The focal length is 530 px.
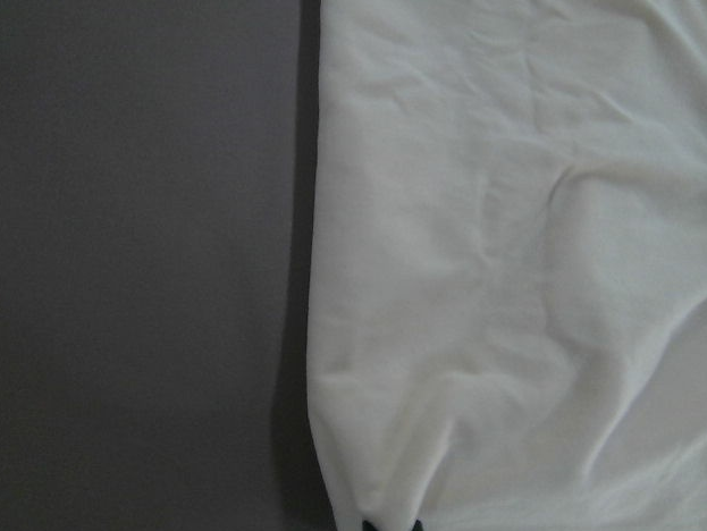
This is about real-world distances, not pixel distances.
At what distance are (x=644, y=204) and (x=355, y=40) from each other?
0.129 metres

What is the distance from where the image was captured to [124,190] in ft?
0.506

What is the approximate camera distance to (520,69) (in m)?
0.198

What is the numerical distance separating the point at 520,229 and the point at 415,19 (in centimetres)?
8.3

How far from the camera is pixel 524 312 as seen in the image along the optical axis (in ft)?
0.598

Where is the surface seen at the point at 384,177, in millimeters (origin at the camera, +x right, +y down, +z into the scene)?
(10, -29, 174)

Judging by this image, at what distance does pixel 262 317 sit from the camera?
6.40 inches

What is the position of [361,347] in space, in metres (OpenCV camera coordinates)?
(0.002, 0.025, 0.160)

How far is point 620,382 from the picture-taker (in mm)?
183

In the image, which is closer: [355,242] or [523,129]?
[355,242]

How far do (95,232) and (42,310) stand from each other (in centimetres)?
2.5

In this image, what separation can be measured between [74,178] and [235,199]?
4.5 cm

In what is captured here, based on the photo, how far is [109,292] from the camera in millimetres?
150

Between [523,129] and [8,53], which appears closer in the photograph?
[8,53]

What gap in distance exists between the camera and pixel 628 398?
0.615 feet

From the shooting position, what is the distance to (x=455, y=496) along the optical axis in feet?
0.525

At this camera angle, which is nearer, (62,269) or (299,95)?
(62,269)

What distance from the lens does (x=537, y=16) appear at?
0.206m

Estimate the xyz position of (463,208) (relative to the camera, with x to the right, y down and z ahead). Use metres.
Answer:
(0.038, -0.020, 0.181)

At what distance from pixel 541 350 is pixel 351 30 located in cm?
12.7

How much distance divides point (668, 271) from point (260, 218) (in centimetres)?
15.9
